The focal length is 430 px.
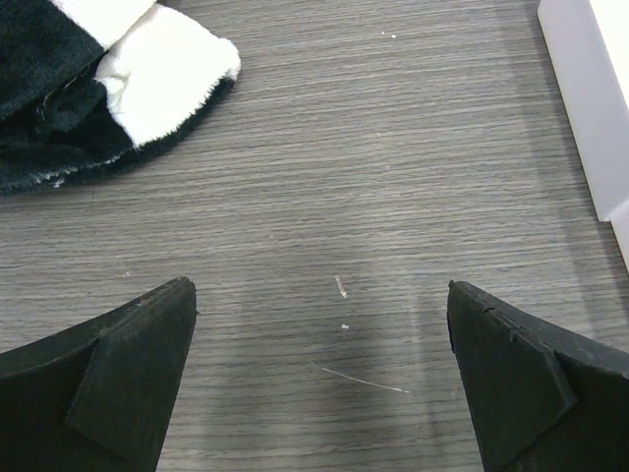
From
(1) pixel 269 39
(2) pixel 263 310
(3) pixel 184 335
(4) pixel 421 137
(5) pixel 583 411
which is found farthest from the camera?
(1) pixel 269 39

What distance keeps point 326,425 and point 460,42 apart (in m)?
0.20

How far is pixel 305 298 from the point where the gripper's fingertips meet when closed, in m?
0.04

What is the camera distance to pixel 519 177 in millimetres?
195

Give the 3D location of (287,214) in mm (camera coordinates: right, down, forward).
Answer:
(-13, -10, 202)

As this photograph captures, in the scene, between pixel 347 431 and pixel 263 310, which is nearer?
pixel 347 431

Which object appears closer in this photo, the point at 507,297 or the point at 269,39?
the point at 507,297

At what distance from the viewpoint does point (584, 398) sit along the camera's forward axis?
69mm

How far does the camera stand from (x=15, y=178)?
188mm

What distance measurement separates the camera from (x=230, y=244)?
200mm

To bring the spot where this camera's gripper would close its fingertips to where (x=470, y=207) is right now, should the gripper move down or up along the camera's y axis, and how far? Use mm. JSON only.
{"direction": "up", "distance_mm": 32}

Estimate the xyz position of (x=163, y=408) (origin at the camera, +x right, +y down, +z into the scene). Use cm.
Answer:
(-4.3, 4.9, 12.1)

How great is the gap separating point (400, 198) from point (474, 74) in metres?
0.08

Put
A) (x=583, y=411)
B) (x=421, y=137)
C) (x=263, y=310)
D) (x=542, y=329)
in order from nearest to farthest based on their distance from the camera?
(x=583, y=411) → (x=542, y=329) → (x=263, y=310) → (x=421, y=137)

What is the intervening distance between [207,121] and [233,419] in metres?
0.15

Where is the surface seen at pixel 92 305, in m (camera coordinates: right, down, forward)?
(-0.102, 0.032, 0.197)

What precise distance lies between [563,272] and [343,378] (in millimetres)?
104

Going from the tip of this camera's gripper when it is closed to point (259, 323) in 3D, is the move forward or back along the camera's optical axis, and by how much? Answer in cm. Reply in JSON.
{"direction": "forward", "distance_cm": 3.6}

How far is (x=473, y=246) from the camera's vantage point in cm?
18.6

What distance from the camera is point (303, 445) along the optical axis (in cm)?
16.6

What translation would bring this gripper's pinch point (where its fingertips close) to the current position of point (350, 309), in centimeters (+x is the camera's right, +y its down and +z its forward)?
(1.3, 1.3, 3.4)

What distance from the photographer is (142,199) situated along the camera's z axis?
215mm

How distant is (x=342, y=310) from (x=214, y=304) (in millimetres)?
57

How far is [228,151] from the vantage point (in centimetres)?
21.9

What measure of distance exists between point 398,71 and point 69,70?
162mm

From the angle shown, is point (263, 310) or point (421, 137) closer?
point (263, 310)

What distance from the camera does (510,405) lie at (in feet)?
0.32
